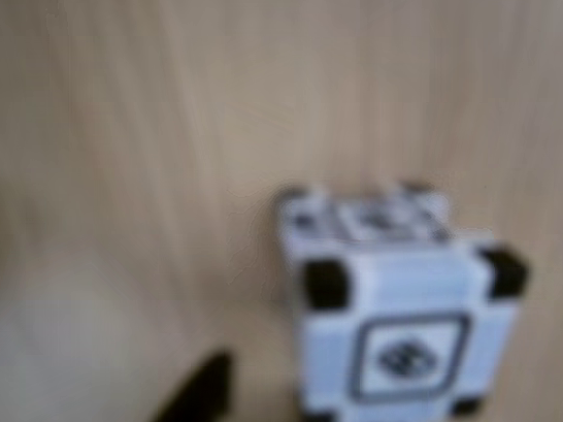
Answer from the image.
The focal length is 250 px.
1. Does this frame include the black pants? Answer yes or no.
no
